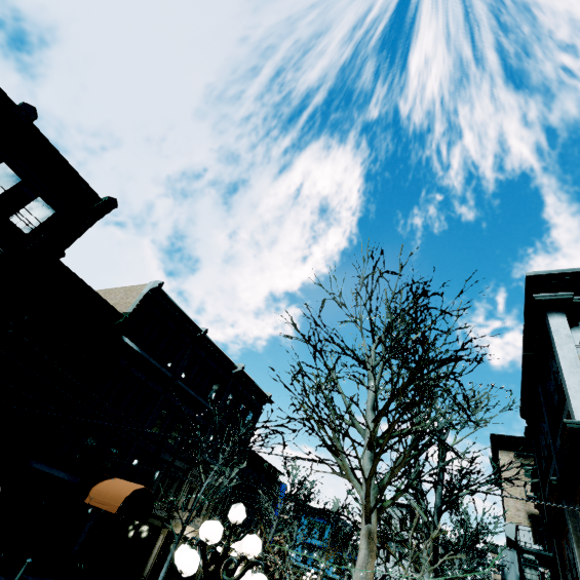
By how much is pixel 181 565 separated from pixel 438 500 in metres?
12.3

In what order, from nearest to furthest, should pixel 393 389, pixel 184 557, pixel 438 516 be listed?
1. pixel 184 557
2. pixel 393 389
3. pixel 438 516

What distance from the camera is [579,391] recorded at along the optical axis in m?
5.66

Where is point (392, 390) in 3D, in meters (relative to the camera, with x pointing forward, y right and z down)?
(6.03, 1.92, 1.86)

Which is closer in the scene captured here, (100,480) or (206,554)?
(206,554)

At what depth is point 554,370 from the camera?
289 inches

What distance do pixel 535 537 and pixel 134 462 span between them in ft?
79.2

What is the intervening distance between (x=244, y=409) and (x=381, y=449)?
2492 centimetres

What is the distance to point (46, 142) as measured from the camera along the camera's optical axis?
16096 millimetres

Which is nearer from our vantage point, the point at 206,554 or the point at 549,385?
the point at 206,554

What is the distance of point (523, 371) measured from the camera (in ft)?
32.8

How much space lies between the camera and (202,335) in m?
24.5

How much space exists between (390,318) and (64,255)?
52.4 ft

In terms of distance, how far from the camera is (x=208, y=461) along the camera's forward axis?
2403 cm

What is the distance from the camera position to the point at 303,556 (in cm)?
4755

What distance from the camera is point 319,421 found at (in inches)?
242

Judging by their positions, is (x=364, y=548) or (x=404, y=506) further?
(x=404, y=506)

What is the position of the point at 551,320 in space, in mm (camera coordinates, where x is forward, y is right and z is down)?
(6694, 5549, 653)

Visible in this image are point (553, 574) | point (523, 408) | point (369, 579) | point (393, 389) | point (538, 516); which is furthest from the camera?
point (538, 516)

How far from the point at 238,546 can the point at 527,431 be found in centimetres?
1135

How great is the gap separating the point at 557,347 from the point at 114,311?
19.1 metres

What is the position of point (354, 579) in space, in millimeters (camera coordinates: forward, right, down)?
(5024, 998, 4385)

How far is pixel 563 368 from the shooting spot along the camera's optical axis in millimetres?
6020
